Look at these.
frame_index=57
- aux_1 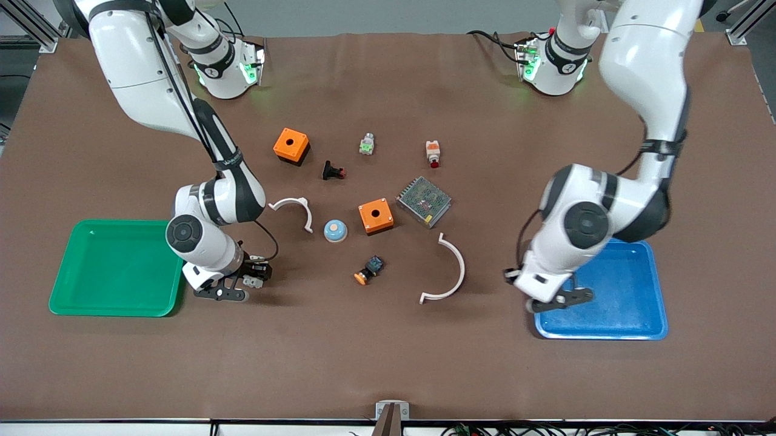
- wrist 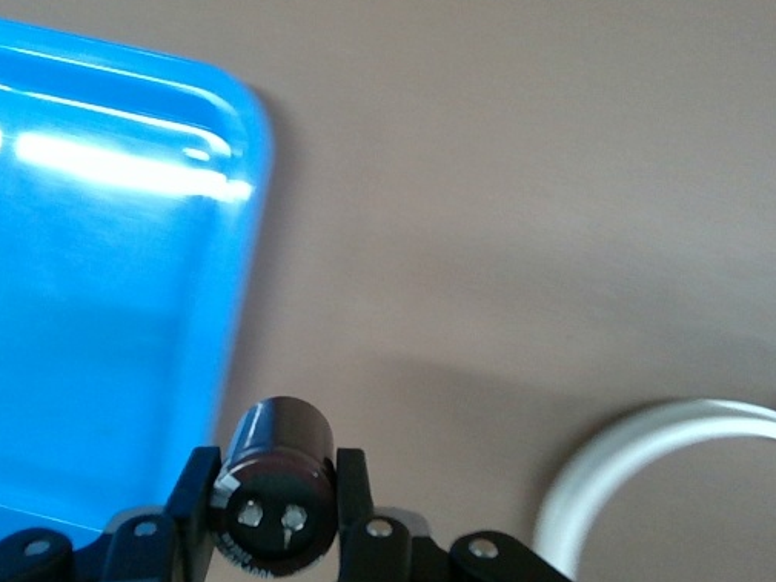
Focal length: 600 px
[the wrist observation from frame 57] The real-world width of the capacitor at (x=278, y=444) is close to 2.7 cm.
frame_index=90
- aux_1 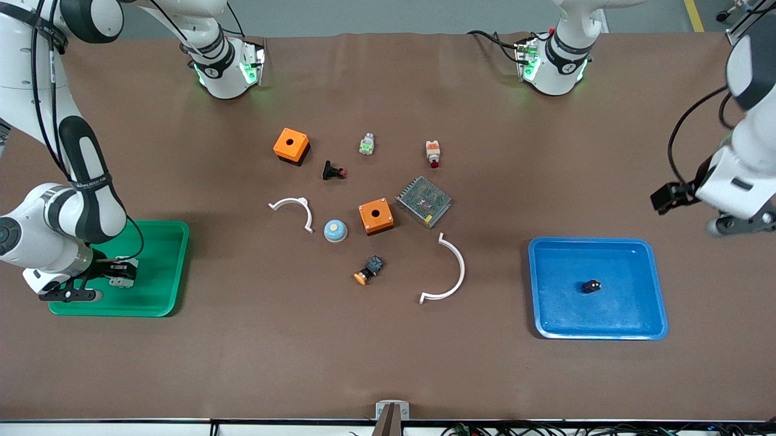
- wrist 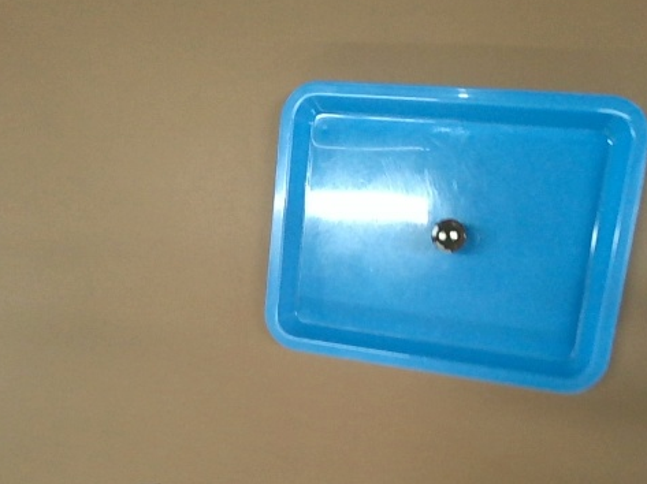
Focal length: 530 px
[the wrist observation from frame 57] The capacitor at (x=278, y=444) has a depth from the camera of 14.2 cm.
